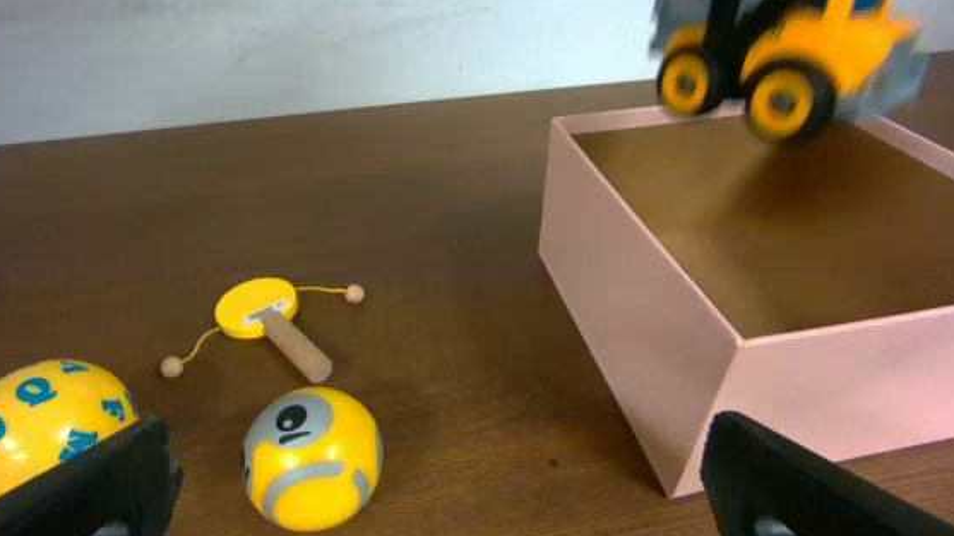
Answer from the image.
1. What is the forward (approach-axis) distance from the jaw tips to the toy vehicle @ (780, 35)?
About 16.1 cm
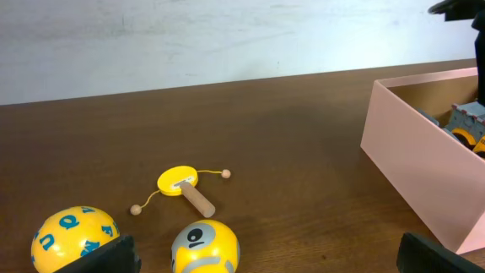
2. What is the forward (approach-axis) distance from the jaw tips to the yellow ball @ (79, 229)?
About 10.1 cm
